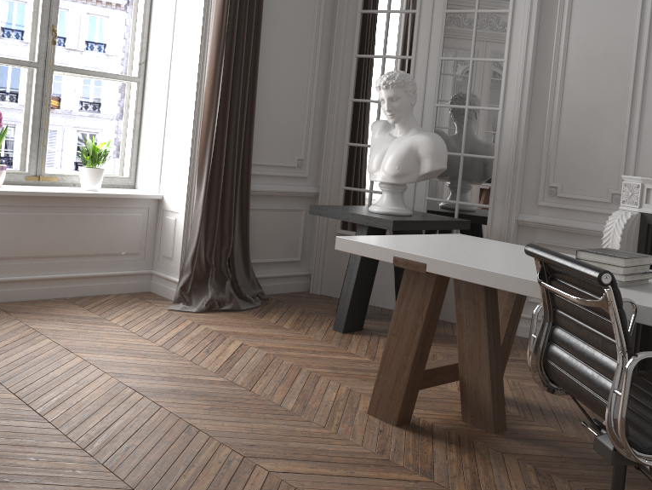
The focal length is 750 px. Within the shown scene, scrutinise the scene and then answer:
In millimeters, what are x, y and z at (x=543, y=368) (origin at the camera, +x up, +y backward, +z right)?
(-368, -2265, 651)

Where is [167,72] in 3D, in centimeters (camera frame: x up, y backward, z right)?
(121, -526, -112)

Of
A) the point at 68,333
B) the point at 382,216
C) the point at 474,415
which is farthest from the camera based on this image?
the point at 382,216

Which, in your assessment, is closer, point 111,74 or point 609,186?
point 609,186

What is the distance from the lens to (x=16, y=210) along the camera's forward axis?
15.6 feet

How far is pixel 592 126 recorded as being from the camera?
15.5ft

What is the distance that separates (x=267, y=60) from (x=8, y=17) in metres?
3.59

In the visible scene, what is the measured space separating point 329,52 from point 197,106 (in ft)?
4.17

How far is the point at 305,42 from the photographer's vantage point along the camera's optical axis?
557cm

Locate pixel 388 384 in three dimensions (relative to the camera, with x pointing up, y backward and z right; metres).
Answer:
(-0.59, -3.27, 0.27)

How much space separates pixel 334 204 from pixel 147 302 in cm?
155

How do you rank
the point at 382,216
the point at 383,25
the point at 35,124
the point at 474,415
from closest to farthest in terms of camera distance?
the point at 474,415 → the point at 382,216 → the point at 35,124 → the point at 383,25

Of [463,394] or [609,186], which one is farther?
[609,186]

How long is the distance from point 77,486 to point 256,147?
327 cm

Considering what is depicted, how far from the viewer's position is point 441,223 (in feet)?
15.4

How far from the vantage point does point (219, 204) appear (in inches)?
200

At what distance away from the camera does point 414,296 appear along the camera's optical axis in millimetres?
3151

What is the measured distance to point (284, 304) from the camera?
540 centimetres

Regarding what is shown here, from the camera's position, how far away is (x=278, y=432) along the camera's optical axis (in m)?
3.09

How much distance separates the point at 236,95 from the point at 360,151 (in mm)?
1059

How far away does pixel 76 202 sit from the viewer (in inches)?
196

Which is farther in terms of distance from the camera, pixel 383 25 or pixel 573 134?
pixel 383 25

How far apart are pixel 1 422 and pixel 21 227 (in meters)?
2.08
